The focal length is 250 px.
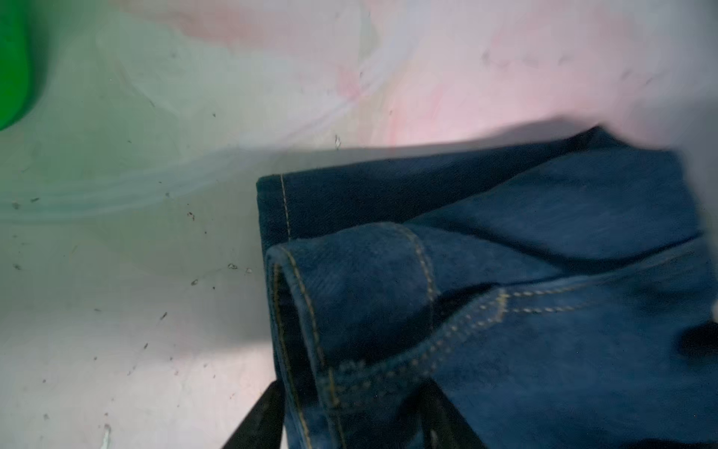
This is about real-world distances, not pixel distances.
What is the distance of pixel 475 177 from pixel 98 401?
0.24 metres

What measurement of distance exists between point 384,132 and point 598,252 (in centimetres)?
12.3

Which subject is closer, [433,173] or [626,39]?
[433,173]

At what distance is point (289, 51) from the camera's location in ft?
0.49

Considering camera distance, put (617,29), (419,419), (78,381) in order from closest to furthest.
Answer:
1. (419,419)
2. (78,381)
3. (617,29)

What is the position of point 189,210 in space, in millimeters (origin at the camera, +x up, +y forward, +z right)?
(12, 140, -91)

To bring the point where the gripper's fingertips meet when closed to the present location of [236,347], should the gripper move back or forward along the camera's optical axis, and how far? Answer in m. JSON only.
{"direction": "forward", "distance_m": 0.045}

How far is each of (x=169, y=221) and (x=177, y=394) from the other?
0.09 m

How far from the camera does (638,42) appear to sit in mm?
181

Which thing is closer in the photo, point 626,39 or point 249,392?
point 249,392

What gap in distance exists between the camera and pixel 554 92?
0.17 metres

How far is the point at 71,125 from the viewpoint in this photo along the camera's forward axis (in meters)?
0.13

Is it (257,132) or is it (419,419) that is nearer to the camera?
(419,419)

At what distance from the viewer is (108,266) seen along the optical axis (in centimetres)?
13.4

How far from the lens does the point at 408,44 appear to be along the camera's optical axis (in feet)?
0.52

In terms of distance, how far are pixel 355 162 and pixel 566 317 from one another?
129 millimetres

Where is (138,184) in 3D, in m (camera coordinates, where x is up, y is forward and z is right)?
(0.025, 0.137, -0.118)

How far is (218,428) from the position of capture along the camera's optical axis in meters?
0.14

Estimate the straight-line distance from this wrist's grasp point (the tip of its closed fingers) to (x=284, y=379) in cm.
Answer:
2.6

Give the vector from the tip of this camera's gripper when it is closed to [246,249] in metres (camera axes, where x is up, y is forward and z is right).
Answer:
(0.042, 0.047, -0.061)

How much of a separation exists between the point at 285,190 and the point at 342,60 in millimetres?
84

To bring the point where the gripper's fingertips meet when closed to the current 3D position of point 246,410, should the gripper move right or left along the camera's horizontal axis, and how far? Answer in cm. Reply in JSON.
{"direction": "left", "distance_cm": 6.0}

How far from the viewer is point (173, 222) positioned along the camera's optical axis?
13.9 cm

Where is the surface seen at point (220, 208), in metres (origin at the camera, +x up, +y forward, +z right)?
(0.013, 0.142, -0.075)

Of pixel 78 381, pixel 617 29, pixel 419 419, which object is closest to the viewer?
pixel 419 419

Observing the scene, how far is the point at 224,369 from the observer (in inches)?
5.49
